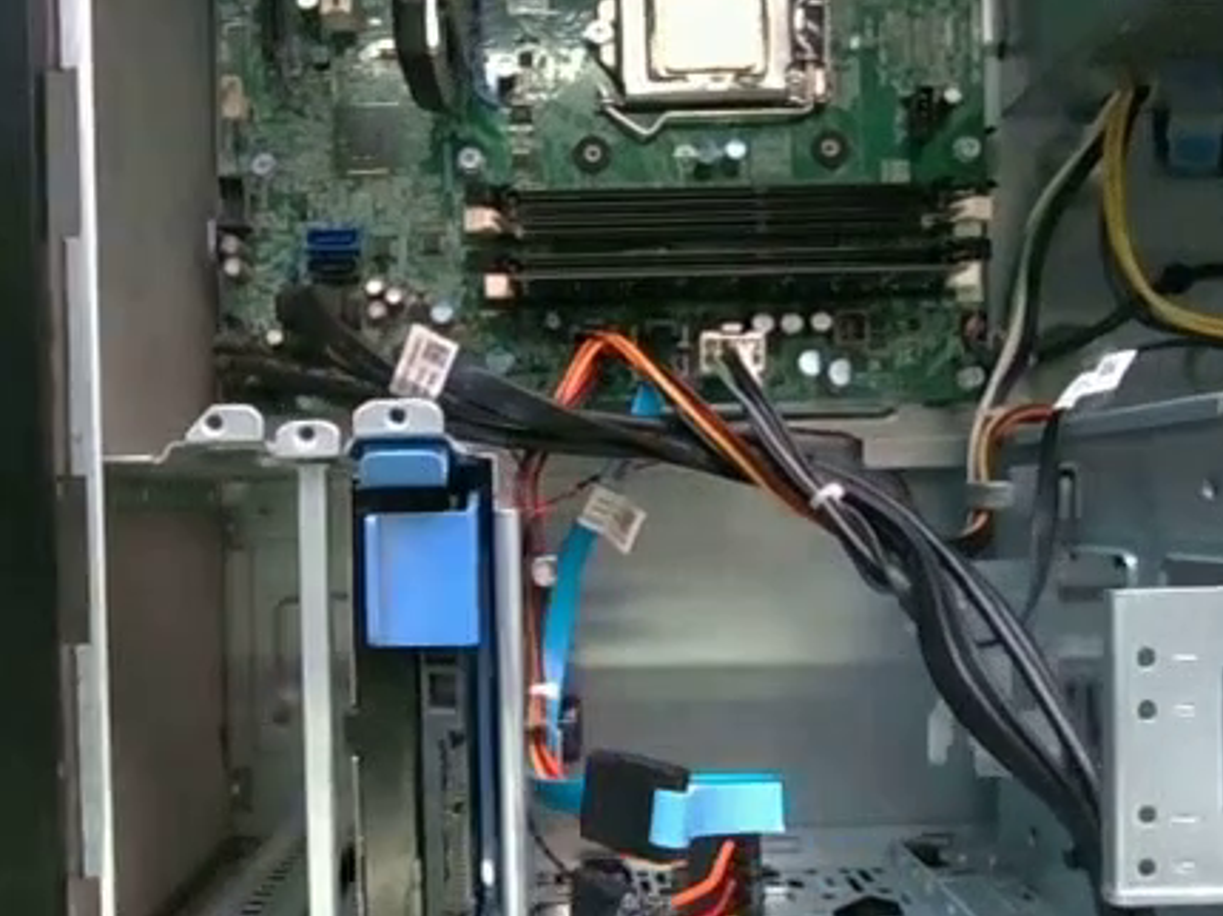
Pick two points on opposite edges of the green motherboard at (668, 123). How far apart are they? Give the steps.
Actual span ≈ 24.3 cm
Edges: (220, 123), (985, 123)
Span in pixels = 985 − 220 = 765 px
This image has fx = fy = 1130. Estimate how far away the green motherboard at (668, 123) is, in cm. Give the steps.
Distance from the camera = focal length × actual span / span in pixels = 1130 × 24.3 / 765 = 35.9 cm
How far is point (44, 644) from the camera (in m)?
0.20
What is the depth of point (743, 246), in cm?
35.1
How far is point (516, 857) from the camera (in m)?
0.23
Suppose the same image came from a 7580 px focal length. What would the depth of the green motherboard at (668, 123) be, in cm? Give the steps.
Distance from the camera = focal length × actual span / span in pixels = 7580 × 24.3 / 765 = 240.8 cm
